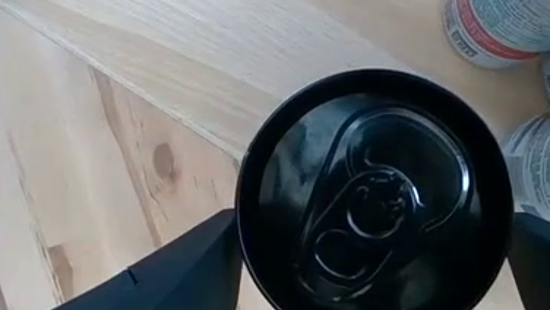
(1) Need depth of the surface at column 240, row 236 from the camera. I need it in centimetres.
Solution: That's 9.9 centimetres.
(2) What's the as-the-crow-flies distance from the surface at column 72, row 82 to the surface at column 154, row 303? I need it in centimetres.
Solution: Close to 38.5 centimetres.
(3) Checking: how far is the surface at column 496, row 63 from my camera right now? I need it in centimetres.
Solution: Around 21.7 centimetres.
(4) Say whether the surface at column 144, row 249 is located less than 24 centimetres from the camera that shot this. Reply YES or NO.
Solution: NO
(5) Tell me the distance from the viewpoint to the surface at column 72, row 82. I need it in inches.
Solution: The camera is 16.3 inches from the surface at column 72, row 82.
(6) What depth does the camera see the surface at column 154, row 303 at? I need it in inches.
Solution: 2.6 inches or so.
